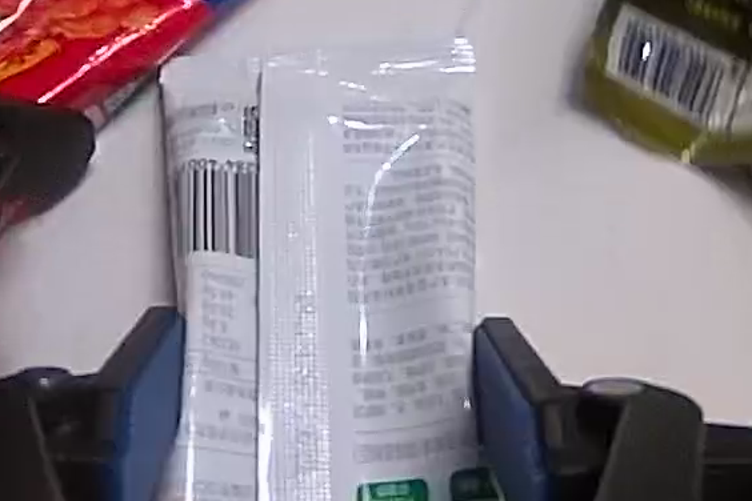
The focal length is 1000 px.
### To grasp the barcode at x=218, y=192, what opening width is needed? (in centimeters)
1.3 centimeters

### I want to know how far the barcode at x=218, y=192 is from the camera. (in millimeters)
156 millimeters

